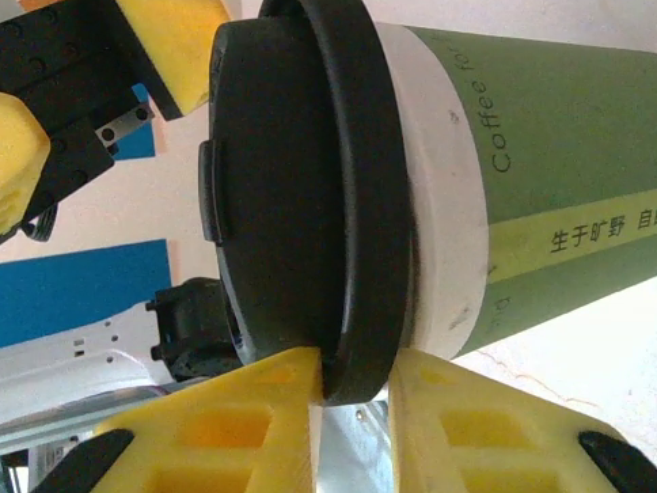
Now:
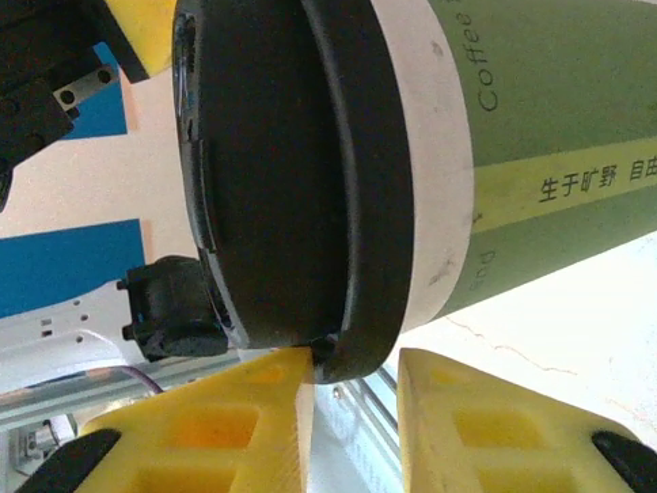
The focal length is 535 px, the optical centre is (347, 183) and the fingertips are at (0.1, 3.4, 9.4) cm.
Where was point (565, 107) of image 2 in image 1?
[574, 167]
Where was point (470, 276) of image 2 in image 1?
[486, 321]
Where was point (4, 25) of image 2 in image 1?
[53, 71]
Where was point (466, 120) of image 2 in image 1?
[481, 181]
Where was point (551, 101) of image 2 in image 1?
[562, 159]
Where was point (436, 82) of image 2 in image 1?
[452, 147]
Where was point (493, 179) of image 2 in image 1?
[506, 234]
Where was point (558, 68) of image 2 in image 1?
[568, 128]
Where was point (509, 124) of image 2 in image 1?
[521, 183]
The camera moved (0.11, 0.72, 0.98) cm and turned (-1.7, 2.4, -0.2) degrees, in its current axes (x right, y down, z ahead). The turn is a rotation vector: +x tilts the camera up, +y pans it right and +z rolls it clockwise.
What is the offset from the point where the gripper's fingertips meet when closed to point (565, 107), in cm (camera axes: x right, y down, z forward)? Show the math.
Match in image 1: (574, 167)
Lens distortion: small
Without the rotation = (574, 167) rotated by (1.7, -2.4, 0.2) degrees = (548, 152)
Disparity in y = 152 − 107 = 45 px
Pixels from centre = 152 − 183 = -31 px
Depth = (focal length × move down − pixels from centre × move ahead) ÷ disparity = (535 × 0.72 − (-31) × 0.98) ÷ 45 = (385.2 − (-30.38)) ÷ 45 = 415.58 ÷ 45 = 9.2 cm
Right of the camera = (x − centre x) × depth ÷ focal length = (565 − 347) × 9.2 ÷ 535 = 3.7 cm
Down from the camera = (y − centre y) × depth ÷ focal length = (107 − 183) × 9.2 ÷ 535 = -1.3 cm
Offset = (right, down, depth) − fingertips = (3.7, -1.3, 9.2) − (0.1, 3.4, 9.4) = (3.6, -4.7, -0.2) cm
Between the fingers? no
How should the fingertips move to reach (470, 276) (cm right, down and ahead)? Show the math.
Match in image 1: (486, 321)
Lens distortion: small
Without the rotation = (486, 321) rotated by (1.7, -2.4, 0.2) degrees = (461, 303)
Disparity in y = 303 − 276 = 27 px
Pixels from centre = 303 − 183 = 120 px
Depth = (focal length × move down − pixels from centre × move ahead) ÷ disparity = (535 × 0.72 − 120 × 0.98) ÷ 27 = (385.2 − 117.6) ÷ 27 = 267.6 ÷ 27 = 9.9 cm
Right of the camera = (x − centre x) × depth ÷ focal length = (470 − 347) × 9.9 ÷ 535 = 2.3 cm
Down from the camera = (y − centre y) × depth ÷ focal length = (276 − 183) × 9.9 ÷ 535 = 1.7 cm
Offset = (right, down, depth) − fingertips = (2.3, 1.7, 9.9) − (0.1, 3.4, 9.4) = (2.2, -1.7, 0.5) cm
Between the fingers? maybe
